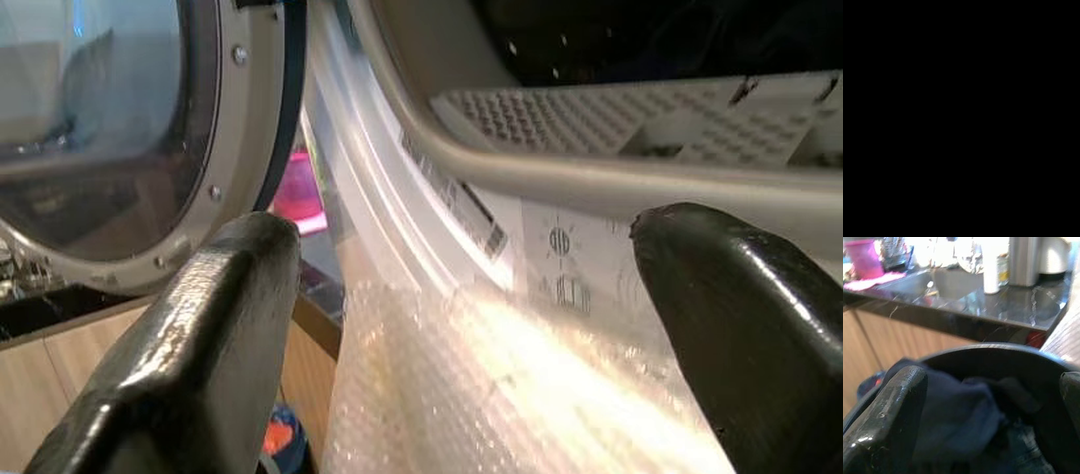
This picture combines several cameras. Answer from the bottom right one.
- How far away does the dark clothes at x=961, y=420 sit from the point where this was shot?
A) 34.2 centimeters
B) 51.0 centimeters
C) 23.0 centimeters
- C
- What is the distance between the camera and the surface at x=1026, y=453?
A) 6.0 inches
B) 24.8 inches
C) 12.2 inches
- C
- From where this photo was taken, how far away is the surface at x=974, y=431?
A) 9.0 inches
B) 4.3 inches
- A
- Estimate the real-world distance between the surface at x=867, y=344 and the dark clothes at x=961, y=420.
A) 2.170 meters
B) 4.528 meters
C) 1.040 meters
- C
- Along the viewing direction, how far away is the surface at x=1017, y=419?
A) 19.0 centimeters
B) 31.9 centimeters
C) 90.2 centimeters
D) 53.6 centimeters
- B
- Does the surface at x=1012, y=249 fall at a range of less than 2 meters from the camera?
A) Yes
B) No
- A
